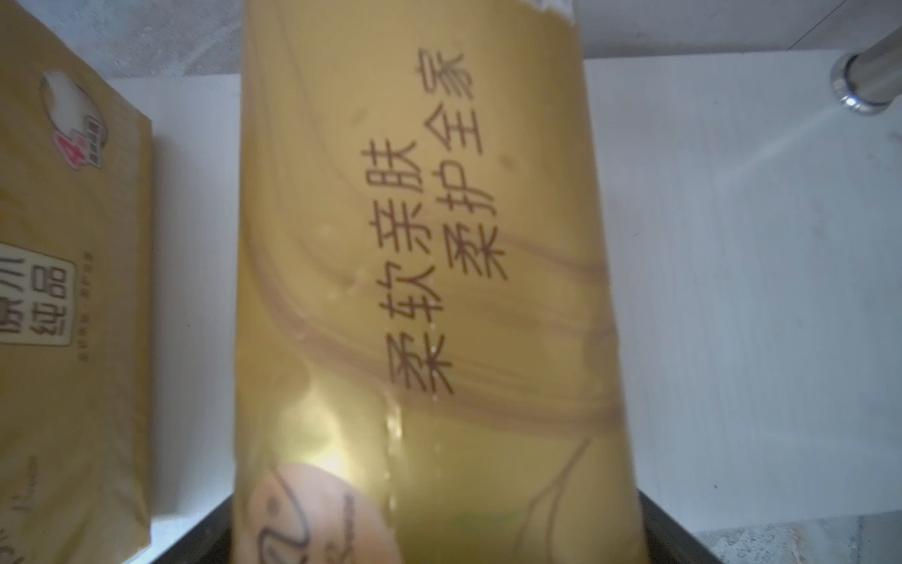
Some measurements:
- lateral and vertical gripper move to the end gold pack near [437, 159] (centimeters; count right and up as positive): [-0.1, 8.3]
